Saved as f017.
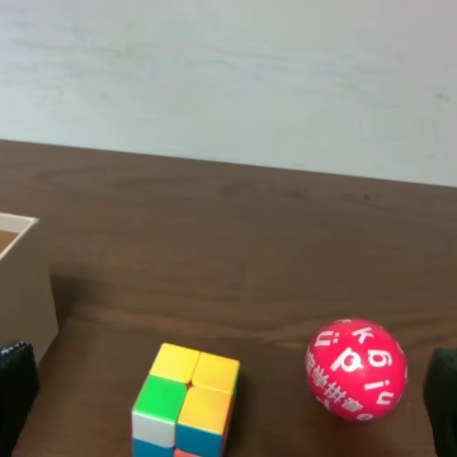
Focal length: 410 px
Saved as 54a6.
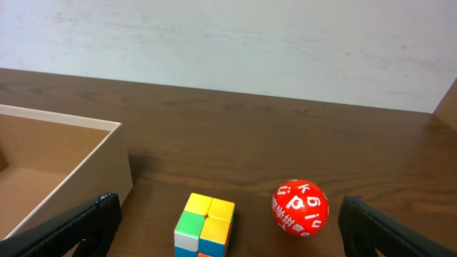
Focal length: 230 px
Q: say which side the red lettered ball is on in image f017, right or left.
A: right
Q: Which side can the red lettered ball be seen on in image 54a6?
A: right
